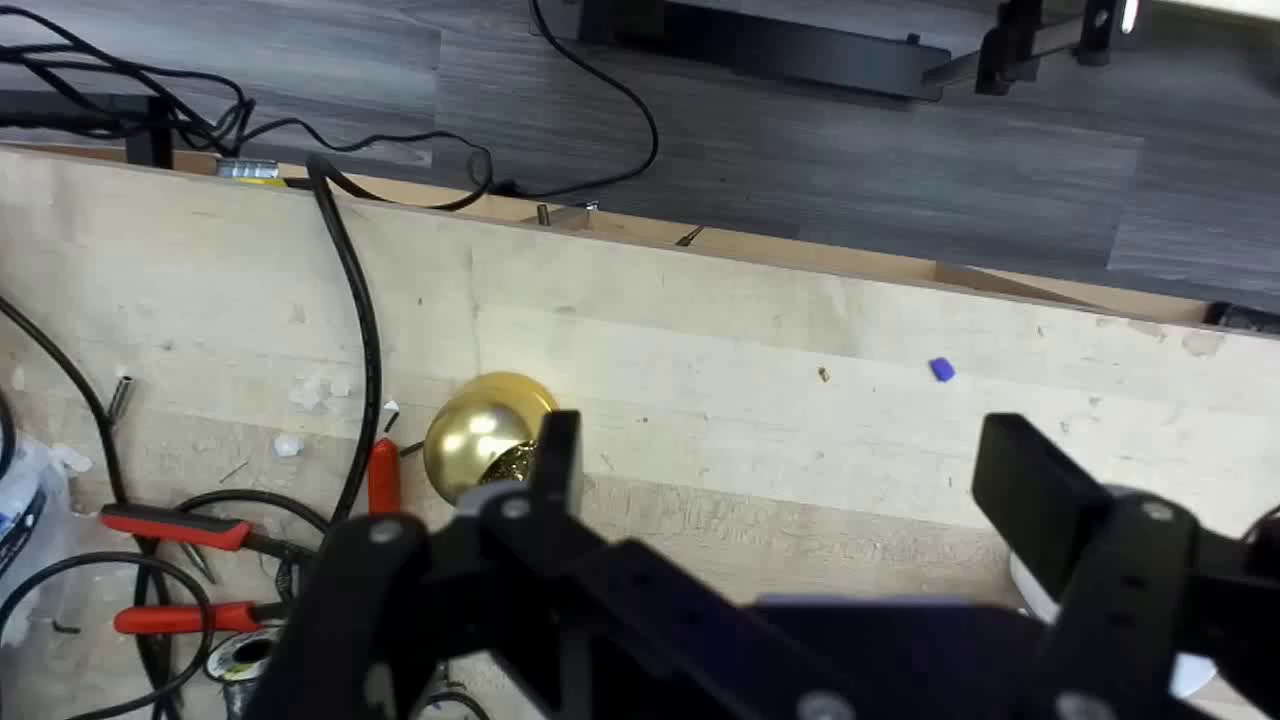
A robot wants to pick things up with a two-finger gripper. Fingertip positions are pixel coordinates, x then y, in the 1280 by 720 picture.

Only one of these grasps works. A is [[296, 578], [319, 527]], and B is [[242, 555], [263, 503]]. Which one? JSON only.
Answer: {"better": "B", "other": "finger_hits_object"}

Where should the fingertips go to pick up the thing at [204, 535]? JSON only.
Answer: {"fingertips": [[204, 551], [226, 493]]}

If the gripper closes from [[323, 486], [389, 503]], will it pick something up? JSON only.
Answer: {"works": false, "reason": "finger_hits_object"}

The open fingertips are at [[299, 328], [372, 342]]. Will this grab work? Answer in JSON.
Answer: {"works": false, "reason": "finger_hits_object"}

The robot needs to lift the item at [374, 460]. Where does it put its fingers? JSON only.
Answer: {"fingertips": [[355, 353], [405, 353]]}

